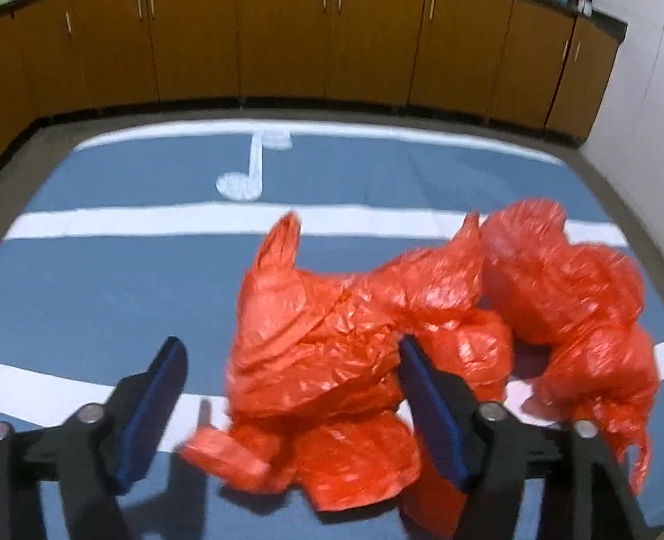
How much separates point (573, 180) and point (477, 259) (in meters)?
0.276

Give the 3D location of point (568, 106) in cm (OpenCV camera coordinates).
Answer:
(126.9, -82.2, 141.2)

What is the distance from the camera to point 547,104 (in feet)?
4.642

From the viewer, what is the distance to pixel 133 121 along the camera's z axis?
1306mm

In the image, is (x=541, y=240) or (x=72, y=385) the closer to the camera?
(x=72, y=385)

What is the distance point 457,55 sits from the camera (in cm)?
125.9

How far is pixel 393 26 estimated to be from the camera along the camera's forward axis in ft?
3.815

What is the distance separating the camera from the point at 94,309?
0.525ft

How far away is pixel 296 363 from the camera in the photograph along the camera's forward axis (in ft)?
0.350

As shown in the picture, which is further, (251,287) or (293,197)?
(293,197)

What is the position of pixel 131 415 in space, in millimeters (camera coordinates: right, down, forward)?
(-46, 35, 68)

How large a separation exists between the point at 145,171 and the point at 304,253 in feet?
0.507

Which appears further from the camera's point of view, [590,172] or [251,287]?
[590,172]

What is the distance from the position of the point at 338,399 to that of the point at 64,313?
159 mm

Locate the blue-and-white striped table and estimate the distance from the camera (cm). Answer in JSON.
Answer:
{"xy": [94, 282], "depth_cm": 17.2}

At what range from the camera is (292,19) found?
1124 millimetres

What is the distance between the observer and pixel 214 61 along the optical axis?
121.9cm

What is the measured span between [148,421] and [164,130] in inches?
11.89
